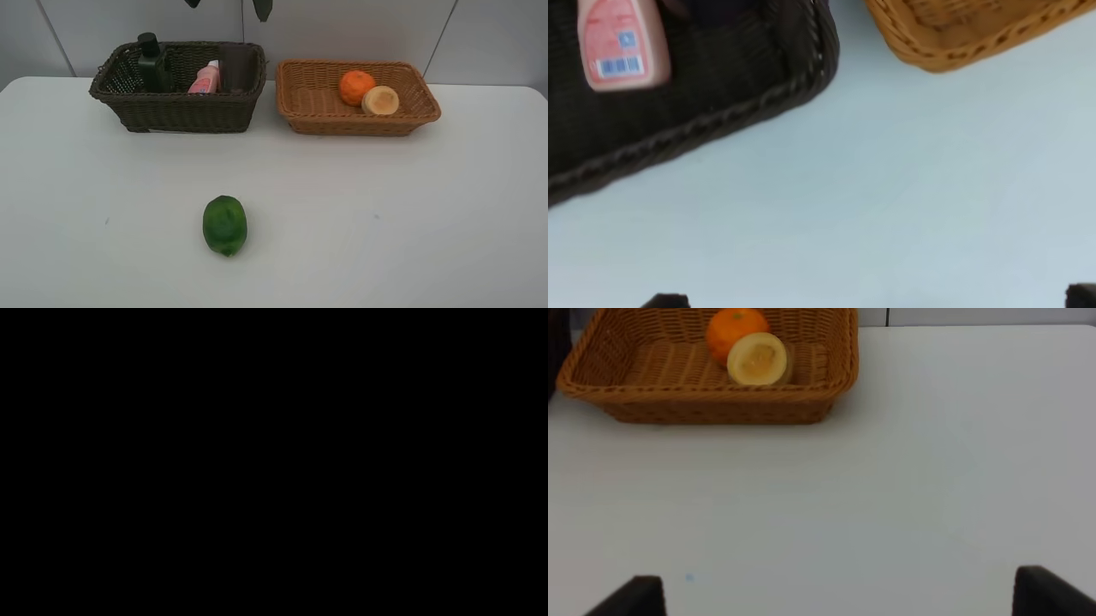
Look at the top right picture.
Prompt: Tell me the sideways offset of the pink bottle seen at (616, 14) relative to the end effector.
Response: Left by 0.151 m.

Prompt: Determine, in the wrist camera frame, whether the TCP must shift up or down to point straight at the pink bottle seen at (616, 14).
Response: Up.

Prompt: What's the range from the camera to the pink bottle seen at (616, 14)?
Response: 0.359 m.

